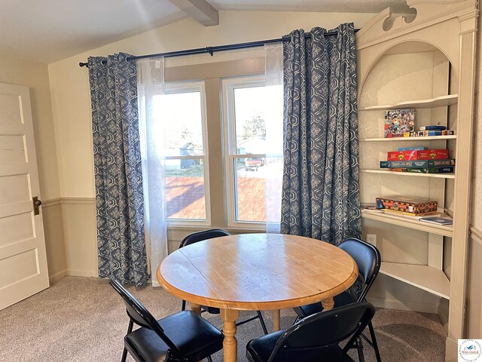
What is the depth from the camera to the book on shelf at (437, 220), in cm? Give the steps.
Opposite edges: (419, 218), (452, 222)
Real size parallel to the image plane ≈ 22.9 cm
Size in pixels = √((452 - 419)² + (222 - 218)²) = 33 px
Focal length ≈ 330 px
Depth = focal length · real size / size in pixels = 330 · 22.9 / 33 = 229.0 cm
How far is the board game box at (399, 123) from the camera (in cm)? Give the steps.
Opposite edges: (384, 123), (415, 123)
Real size parallel to the image plane ≈ 24.6 cm
Size in pixels = 415 - 384 = 31 px
Depth = focal length · real size / size in pixels = 330 · 24.6 / 31 = 261.9 cm
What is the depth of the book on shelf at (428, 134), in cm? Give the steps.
Opposite edges: (402, 134), (454, 132)
Real size parallel to the image plane ≈ 35.9 cm
Size in pixels = √((454 - 402)² + (134 - 132)²) = 52 px
Depth = focal length · real size / size in pixels = 330 · 35.9 / 52 = 227.8 cm
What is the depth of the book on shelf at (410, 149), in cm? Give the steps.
Opposite edges: (397, 149), (426, 148)
Real size parallel to the image plane ≈ 22.1 cm
Size in pixels = √((426 - 397)² + (149 - 148)²) = 29 px
Depth = focal length · real size / size in pixels = 330 · 22.1 / 29 = 251.5 cm
